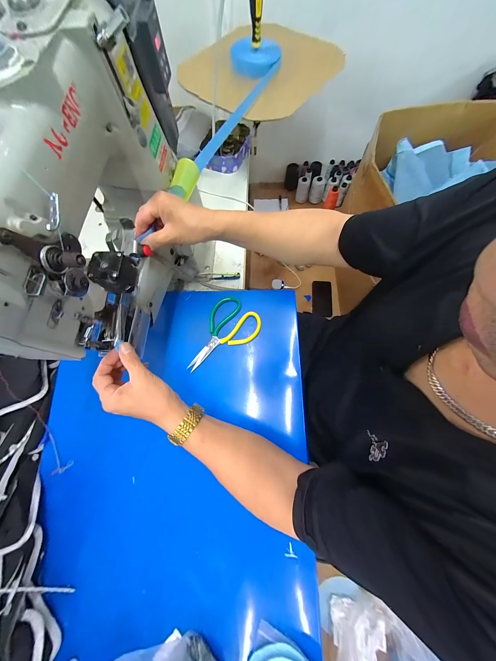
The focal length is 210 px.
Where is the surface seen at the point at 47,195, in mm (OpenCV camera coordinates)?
(-170, -115, 179)

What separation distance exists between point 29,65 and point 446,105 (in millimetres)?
907

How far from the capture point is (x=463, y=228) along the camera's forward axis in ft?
0.666

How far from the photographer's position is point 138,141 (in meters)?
0.294

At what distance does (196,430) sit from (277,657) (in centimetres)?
39.4

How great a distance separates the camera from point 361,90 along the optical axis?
775 mm

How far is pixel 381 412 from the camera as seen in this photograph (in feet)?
0.787

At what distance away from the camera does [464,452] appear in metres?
0.154

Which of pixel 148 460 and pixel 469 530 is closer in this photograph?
pixel 469 530

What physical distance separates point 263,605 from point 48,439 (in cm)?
53.3

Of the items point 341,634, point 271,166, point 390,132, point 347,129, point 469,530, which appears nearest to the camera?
point 469,530

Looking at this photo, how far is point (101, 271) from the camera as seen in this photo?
263 mm

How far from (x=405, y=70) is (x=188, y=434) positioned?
1425mm

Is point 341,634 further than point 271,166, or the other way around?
point 271,166

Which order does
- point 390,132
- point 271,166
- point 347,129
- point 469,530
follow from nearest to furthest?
point 469,530 < point 390,132 < point 347,129 < point 271,166

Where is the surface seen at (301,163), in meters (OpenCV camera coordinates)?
(0.274, -0.857, 1.080)

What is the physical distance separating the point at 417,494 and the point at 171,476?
551mm

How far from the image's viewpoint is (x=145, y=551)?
1.388 ft

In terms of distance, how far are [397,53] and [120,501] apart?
1.574 meters

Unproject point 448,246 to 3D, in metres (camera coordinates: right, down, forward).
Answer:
(0.204, -0.085, 0.214)

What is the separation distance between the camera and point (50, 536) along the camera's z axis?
0.403 meters

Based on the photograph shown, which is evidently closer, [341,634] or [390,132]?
[341,634]

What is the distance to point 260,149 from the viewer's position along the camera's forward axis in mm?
917
